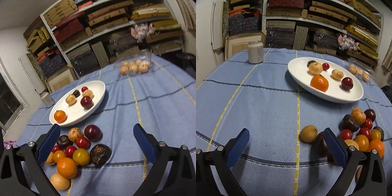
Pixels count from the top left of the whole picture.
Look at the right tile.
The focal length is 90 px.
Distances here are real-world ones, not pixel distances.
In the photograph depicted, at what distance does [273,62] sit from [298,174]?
369mm

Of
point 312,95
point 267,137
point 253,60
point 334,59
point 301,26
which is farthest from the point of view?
point 301,26

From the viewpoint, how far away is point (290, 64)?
280 mm

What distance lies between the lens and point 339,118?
188 mm

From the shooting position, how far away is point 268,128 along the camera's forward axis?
0.495 feet

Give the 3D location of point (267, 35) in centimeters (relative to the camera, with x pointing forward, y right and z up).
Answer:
(104.4, -34.5, 88.3)

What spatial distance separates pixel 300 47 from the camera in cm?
119.7

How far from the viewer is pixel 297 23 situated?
0.982 m

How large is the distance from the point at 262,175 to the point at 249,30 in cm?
154.2

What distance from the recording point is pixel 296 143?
5.46 inches

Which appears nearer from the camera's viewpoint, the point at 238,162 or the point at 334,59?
the point at 238,162

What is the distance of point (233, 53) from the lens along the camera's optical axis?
1024 mm

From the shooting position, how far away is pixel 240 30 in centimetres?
94.9

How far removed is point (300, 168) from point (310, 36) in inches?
60.53

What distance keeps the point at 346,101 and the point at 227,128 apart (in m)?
0.251

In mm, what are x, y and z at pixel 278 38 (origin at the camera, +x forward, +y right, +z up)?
(1088, -191, 837)

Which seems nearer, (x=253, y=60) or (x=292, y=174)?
(x=292, y=174)

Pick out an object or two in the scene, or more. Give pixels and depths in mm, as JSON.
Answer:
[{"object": "dark fruit", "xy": [321, 143], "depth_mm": 122}, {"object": "tabletop", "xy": [259, 105], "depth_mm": 184}, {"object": "tan round fruit", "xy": [308, 133], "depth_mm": 132}]
